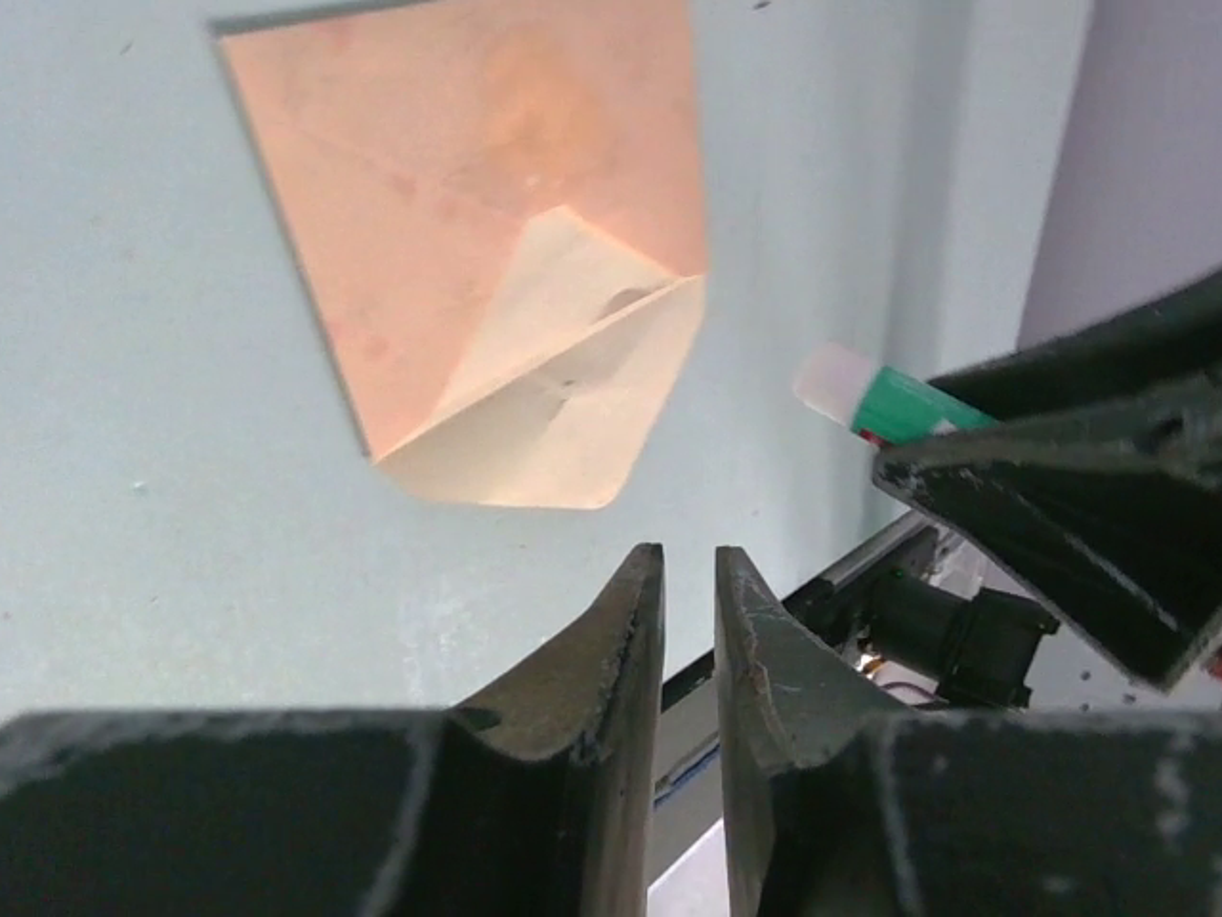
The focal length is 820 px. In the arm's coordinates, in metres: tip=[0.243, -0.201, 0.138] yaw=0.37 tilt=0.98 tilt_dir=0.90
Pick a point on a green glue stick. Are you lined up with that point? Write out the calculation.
Green glue stick: at (854, 390)
Spot straight below the gripper: (315, 409)
Gap right in the picture ≈ 0.074 m
Gap up in the picture ≈ 0.010 m
Picture right, in the arm's axes = (cos(yaw), sin(yaw)) = (cos(0.37), sin(0.37)) = (0.932, 0.362)
Picture up, in the arm's axes = (-sin(yaw), cos(yaw)) = (-0.362, 0.932)
Move = gap right × picture right + gap up × picture up = 0.074 × (0.932, 0.362) + 0.010 × (-0.362, 0.932) = (0.065, 0.036) m
Goal = tip + move = (0.243, -0.201) + (0.065, 0.036) = (0.308, -0.165) m
Length of the move = √(0.065² + 0.036²) = 0.074 m
Lined up (within 0.02 m)? 0.074 ≥ 0.02, so no
